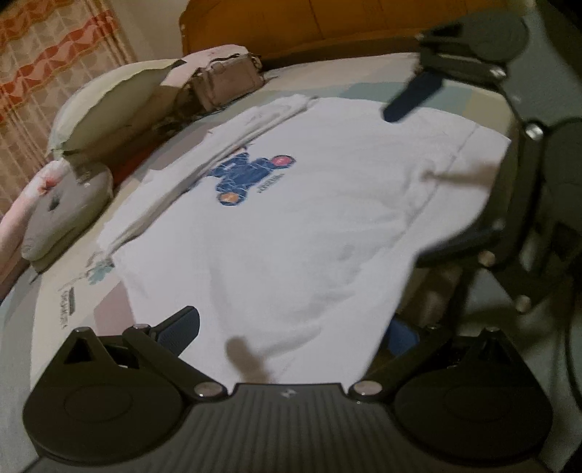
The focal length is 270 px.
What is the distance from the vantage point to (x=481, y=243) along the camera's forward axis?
103 millimetres

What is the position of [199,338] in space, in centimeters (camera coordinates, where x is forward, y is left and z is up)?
(18.0, 6.4, -6.7)

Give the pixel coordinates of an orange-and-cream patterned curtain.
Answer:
(55, 69)

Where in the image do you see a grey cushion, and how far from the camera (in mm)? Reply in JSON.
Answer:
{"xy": [66, 215], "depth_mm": 449}

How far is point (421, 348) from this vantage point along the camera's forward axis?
3.05 inches

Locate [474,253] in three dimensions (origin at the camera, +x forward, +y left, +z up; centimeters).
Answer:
(10.7, -8.9, -0.4)

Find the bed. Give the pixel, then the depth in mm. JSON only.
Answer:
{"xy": [69, 291], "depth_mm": 331}

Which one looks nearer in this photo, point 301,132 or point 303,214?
point 303,214

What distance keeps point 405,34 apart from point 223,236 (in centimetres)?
74.5

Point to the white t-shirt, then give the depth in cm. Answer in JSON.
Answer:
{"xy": [309, 226], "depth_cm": 22.2}

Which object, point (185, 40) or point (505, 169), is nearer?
point (505, 169)

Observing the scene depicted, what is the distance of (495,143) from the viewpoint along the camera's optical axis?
0.210 m

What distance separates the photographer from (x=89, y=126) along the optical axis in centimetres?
50.8

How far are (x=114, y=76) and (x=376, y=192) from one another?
746 millimetres

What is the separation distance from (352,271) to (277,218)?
94 mm

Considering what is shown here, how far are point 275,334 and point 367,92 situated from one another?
0.429 m

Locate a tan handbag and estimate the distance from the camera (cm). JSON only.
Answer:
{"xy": [226, 86], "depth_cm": 70.7}

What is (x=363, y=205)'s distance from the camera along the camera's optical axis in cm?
21.5

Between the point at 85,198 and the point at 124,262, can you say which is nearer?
the point at 124,262

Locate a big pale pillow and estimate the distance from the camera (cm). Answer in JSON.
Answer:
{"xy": [113, 106], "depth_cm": 53.7}

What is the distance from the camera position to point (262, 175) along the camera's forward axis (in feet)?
1.023

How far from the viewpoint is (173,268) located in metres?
0.248

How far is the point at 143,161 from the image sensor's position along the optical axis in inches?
25.49
